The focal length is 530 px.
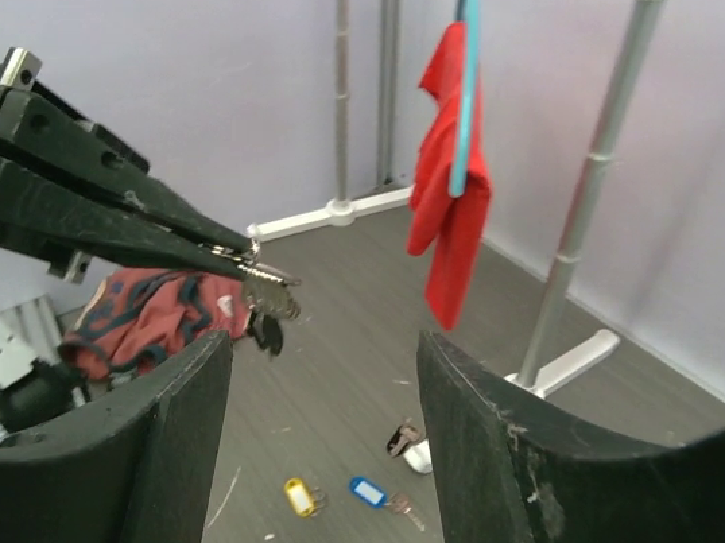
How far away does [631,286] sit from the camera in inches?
31.78

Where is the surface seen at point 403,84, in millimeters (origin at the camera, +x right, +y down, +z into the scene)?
(79, -366, 1043)

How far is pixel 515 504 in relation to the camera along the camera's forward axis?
2.83 inches

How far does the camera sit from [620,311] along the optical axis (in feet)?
2.749

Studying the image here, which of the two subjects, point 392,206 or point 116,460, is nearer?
point 116,460

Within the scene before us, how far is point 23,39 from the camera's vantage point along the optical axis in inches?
26.50

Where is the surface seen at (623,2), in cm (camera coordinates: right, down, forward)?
(32.0, -33.1, 66.8)

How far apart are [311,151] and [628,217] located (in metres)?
0.577

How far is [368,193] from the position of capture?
3.772 feet

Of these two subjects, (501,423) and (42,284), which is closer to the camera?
(501,423)

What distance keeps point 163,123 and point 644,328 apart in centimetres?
81.4

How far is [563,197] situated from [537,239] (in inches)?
3.97

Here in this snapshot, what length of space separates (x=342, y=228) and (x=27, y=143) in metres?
0.834

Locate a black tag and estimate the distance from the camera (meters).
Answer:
(264,330), 0.309 meters

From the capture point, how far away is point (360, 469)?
2.106 ft

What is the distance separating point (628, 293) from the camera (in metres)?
0.816

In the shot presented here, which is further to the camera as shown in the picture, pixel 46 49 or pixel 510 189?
pixel 510 189

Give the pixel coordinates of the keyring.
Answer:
(267, 274)

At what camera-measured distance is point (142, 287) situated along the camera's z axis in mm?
778
